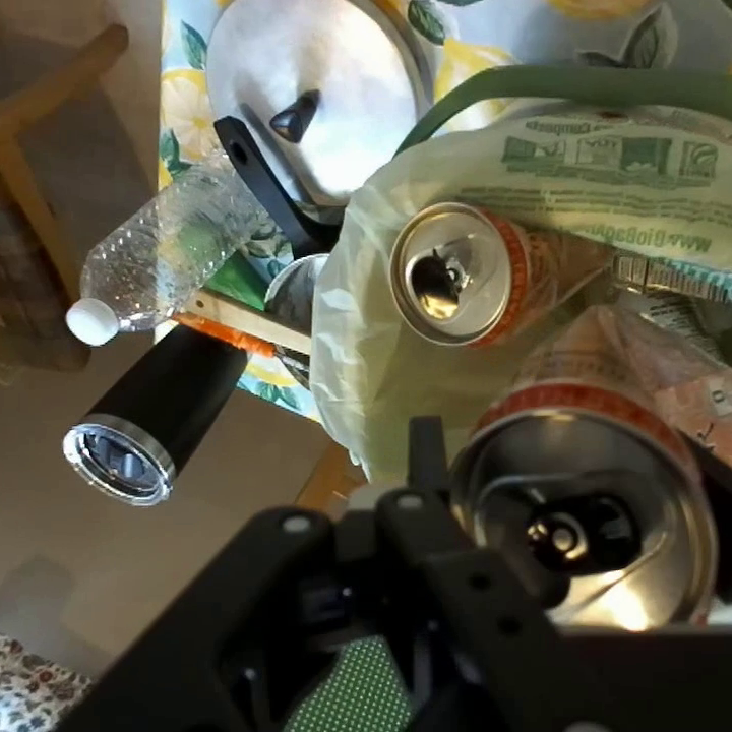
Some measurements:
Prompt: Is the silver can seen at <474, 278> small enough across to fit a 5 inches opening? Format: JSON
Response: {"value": true}

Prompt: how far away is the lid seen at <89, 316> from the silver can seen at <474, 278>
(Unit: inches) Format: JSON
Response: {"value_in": 10.8}

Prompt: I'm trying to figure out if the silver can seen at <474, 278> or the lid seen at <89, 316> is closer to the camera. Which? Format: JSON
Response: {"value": "silver can"}

